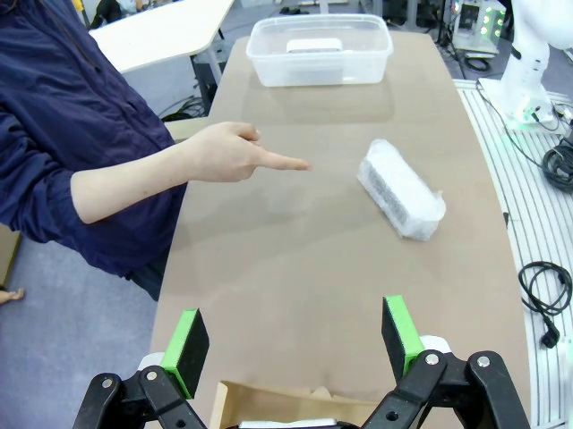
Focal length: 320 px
[INFO] d(the bubble-wrapped white clock @ x=401, y=189, the spot at pixel x=144, y=37): 45.6 inches
[INFO] closer: the spot at pixel x=59, y=256 or the bubble-wrapped white clock @ x=401, y=189: the bubble-wrapped white clock @ x=401, y=189
[INFO] depth reading for the spot at pixel x=381, y=169: 19.3 inches
